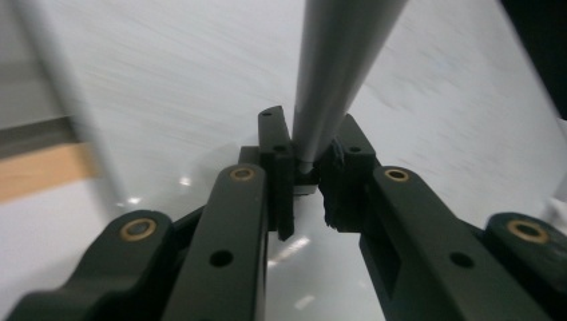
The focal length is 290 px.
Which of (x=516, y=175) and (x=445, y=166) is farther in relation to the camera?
(x=516, y=175)

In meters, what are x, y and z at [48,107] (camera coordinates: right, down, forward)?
(-1.014, -0.230, 1.243)

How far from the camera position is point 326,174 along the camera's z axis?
0.096m

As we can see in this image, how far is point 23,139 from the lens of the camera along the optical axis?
1.224 m

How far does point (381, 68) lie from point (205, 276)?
0.538ft

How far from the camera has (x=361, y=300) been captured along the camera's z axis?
126mm

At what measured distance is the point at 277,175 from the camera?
8.5 centimetres

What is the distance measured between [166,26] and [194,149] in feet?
0.171

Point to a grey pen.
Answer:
(334, 74)

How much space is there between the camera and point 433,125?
187 millimetres

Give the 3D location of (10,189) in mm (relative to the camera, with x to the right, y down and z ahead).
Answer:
(-258, 27, 271)

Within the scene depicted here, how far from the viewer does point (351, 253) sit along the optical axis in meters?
0.130

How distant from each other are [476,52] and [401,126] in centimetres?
14.2

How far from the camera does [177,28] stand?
0.385ft

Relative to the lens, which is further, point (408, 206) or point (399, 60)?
point (399, 60)

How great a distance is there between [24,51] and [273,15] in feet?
4.711

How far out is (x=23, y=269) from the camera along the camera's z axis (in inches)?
7.55

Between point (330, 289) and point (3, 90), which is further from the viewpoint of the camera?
point (3, 90)
